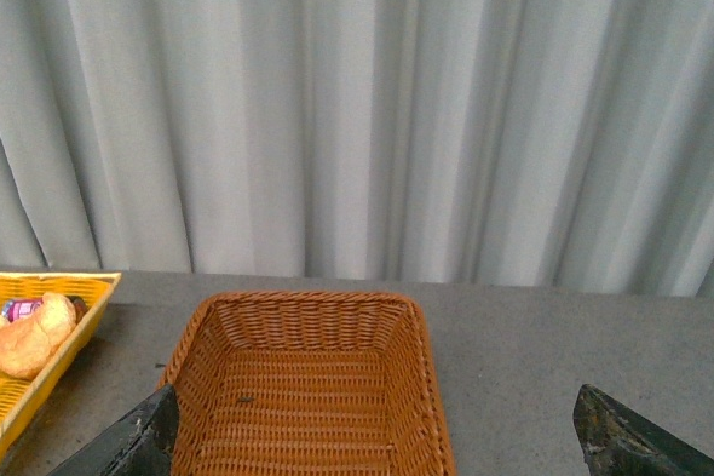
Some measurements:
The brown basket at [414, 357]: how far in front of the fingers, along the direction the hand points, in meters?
0.290 meters

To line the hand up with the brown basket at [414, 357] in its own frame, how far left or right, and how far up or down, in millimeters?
74 millimeters right / 217 millimeters down

